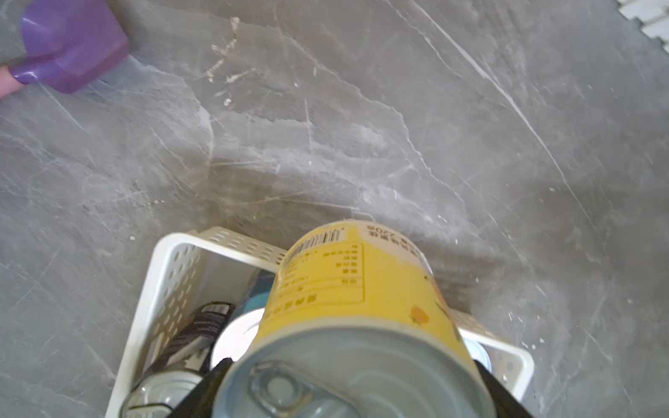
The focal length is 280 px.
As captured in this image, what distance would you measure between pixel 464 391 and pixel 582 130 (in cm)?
38.0

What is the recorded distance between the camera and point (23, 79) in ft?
0.84

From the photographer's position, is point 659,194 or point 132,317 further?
point 659,194

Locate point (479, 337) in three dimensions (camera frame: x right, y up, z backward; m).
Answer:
(0.134, -0.112, -0.256)

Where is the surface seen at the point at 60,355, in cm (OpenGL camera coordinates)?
(-28.1, -14.1, -29.9)

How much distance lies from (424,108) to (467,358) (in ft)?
0.90

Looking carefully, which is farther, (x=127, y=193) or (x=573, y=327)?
(x=573, y=327)

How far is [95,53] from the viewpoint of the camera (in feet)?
0.82

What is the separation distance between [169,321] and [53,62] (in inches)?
9.20

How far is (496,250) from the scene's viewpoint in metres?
0.33

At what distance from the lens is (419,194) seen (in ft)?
1.03

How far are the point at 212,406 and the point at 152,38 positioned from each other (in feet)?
1.01

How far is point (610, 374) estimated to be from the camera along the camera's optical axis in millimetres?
368

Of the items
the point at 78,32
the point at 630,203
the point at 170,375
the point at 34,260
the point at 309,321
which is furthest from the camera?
the point at 630,203

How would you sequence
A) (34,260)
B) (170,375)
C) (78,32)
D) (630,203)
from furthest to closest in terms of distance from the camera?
1. (630,203)
2. (34,260)
3. (78,32)
4. (170,375)

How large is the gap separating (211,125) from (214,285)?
0.15m

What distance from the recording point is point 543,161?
0.32m

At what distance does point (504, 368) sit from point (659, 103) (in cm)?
34.9

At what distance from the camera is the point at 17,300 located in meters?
0.29

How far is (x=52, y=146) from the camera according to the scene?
0.27m

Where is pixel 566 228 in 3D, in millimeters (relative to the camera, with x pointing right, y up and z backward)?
(282, -23, -335)

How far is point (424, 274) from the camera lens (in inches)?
3.93

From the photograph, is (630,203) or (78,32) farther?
(630,203)
